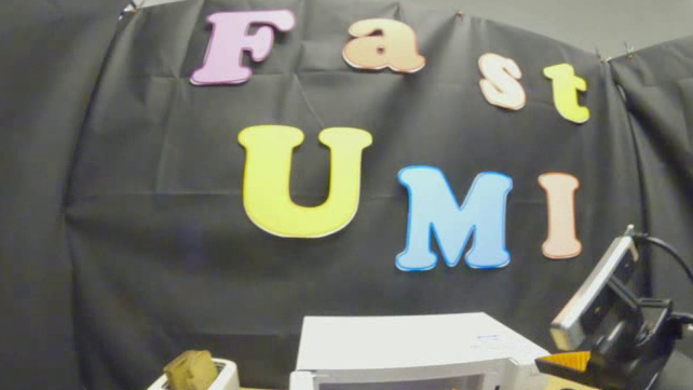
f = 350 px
Roughly how far is pixel [283, 14] from pixel [311, 15] in the actual scene? In millimetres, please. Roughly is fine. Answer in a sentence.
Answer: The distance of pixel [283, 14] from pixel [311, 15] is about 91 mm.
Find the distance between pixel [182, 261] and the camera. In millimetres, please. Roughly is fine. Answer in a sentence.
Answer: Measured from the camera, pixel [182, 261] is 770 mm away.
How far back from the lens is pixel [432, 375]? In millimetres, please. Roughly is fine. Answer in a sentence.
Answer: The estimated depth of pixel [432, 375] from the camera is 437 mm.
Depth to pixel [446, 112], please. In millimetres, please. Roughly is fine. Answer in a sentence.
Answer: Relative to the camera, pixel [446, 112] sits at a depth of 992 mm.
So how far away from us is pixel [345, 188] in this picture? In millimetres, please. Roughly is fine. Answer in a sentence.
Answer: Pixel [345, 188] is at a depth of 896 mm.
Pixel [125, 125] — depth? In millimetres, please. Roughly is fine. Answer in a sentence.
Answer: From the lens, pixel [125, 125] is about 791 mm away.
Along the viewing direction, how far away is pixel [283, 14]? In millimetres, please. Roughly is fine. Answer in a sentence.
Answer: The depth at pixel [283, 14] is 988 mm.
